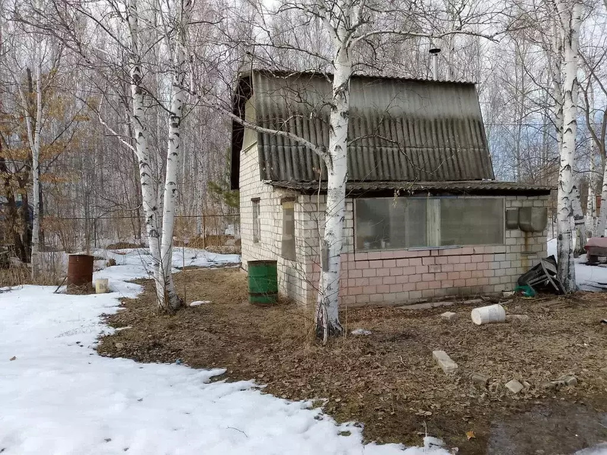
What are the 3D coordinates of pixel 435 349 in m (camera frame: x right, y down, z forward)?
(1.61, 1.49, 4.88)

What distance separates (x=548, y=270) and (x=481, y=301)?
1628 millimetres

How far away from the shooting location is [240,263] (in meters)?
14.3

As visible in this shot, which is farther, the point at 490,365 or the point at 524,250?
the point at 524,250

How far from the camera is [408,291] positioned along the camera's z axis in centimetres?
765

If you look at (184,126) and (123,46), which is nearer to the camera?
(123,46)

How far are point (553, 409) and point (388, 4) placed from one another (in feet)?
16.6

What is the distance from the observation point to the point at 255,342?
18.1ft

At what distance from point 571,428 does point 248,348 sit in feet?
11.6

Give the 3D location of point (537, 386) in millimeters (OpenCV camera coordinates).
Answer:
(2284, 1554, 3904)

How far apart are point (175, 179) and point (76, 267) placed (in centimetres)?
405

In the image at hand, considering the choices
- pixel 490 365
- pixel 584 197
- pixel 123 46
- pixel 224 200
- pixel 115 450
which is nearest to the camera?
pixel 115 450

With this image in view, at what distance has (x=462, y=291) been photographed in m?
7.96

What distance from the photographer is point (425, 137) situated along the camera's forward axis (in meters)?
9.12

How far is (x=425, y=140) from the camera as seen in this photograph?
909cm

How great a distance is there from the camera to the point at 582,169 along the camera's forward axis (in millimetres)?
23547

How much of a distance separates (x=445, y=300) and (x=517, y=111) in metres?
18.7

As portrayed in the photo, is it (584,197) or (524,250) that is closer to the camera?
(524,250)

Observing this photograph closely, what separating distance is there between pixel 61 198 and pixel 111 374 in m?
14.6

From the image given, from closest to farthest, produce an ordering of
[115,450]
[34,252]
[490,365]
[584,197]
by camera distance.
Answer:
1. [115,450]
2. [490,365]
3. [34,252]
4. [584,197]

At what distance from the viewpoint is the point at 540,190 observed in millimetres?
8031

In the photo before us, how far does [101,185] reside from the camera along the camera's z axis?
23.5 m

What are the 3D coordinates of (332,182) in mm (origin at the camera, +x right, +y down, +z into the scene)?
(364, -554, 4953)
